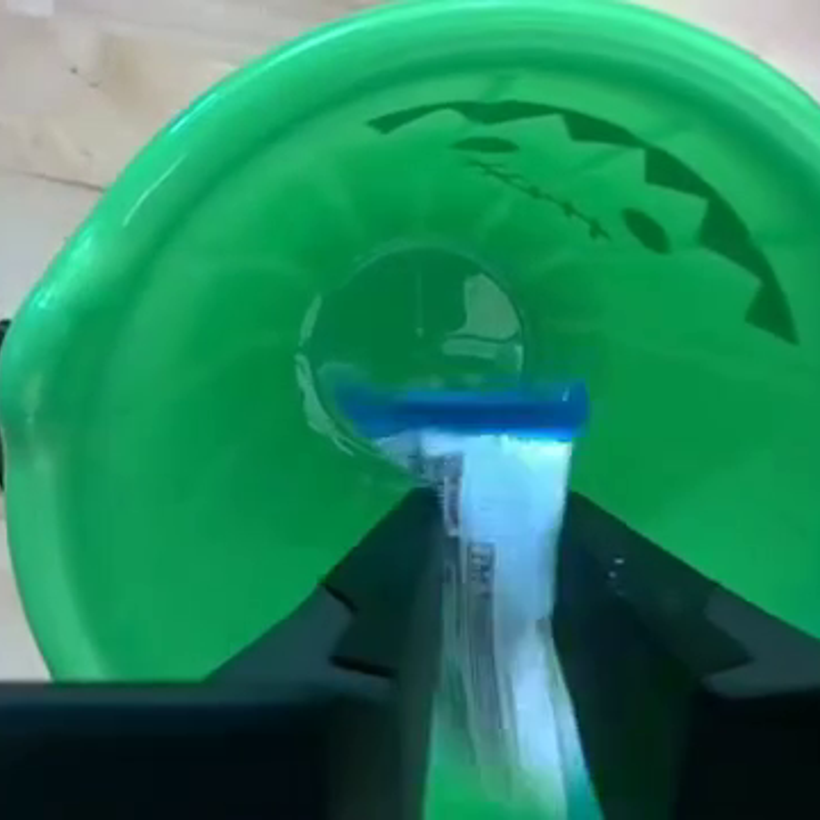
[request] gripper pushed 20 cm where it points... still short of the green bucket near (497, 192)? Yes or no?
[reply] no
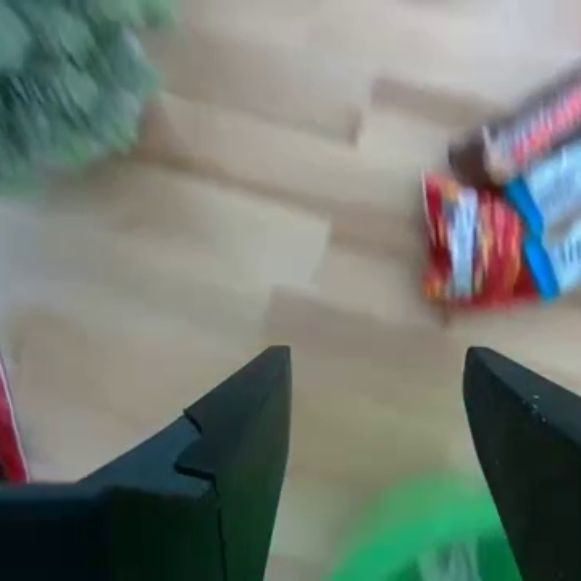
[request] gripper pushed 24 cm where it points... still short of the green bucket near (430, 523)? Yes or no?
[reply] no
